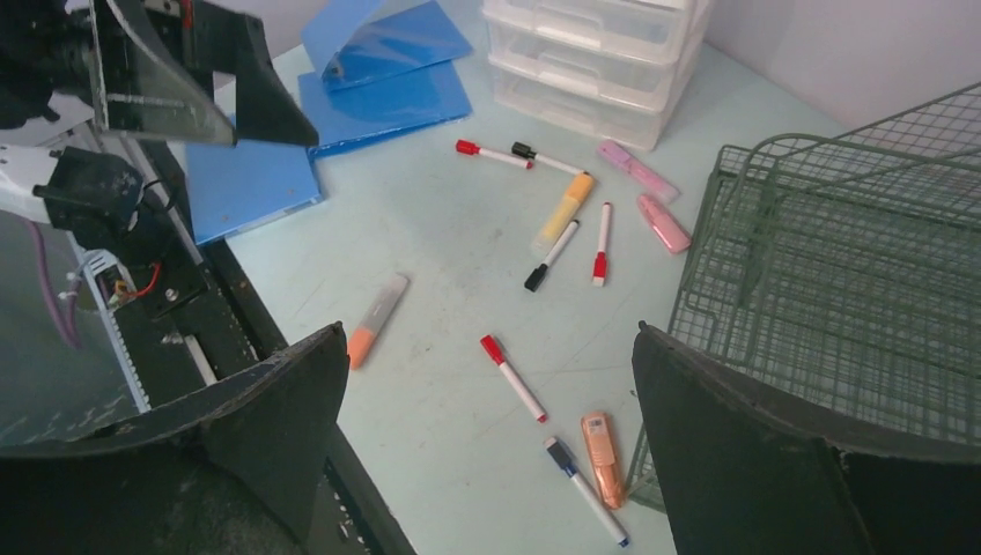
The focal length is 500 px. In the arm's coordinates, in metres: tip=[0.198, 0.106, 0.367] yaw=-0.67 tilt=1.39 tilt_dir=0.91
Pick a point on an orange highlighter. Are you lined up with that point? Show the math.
Orange highlighter: pixel (597, 430)
Spot straight below the gripper: (527, 480)
Offset right in the picture ~ 0.068 m
Offset up in the picture ~ 0.041 m
Picture right, in the arm's axes = (cos(yaw), sin(yaw)) = (cos(-0.67), sin(-0.67)) = (0.784, -0.621)
Picture up, in the arm's axes = (-sin(yaw), cos(yaw)) = (0.621, 0.784)
Move = offset right * picture right + offset up * picture up = 0.068 * (0.784, -0.621) + 0.041 * (0.621, 0.784) = (0.079, -0.010) m
New position = tip + move = (0.198, 0.106) + (0.079, -0.010) = (0.277, 0.096) m
Distance to move = sqrt(0.079**2 + (-0.010)**2) = 0.080 m
Lined up (within 0.02 m)? 0.080 >= 0.02, so no
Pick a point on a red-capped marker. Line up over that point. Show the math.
Red-capped marker: pixel (492, 347)
Spot straight below the gripper: (527, 480)
Offset right in the picture ~ -0.031 m
Offset up in the picture ~ 0.128 m
Picture right, in the arm's axes = (cos(yaw), sin(yaw)) = (cos(-0.67), sin(-0.67)) = (0.784, -0.621)
Picture up, in the arm's axes = (-sin(yaw), cos(yaw)) = (0.621, 0.784)
Move = offset right * picture right + offset up * picture up = -0.031 * (0.784, -0.621) + 0.128 * (0.621, 0.784) = (0.055, 0.120) m
New position = tip + move = (0.198, 0.106) + (0.055, 0.120) = (0.253, 0.226) m
Distance to move = sqrt(0.055**2 + 0.120**2) = 0.132 m
Lined up already (within 0.02 m)? 0.132 >= 0.02, so no
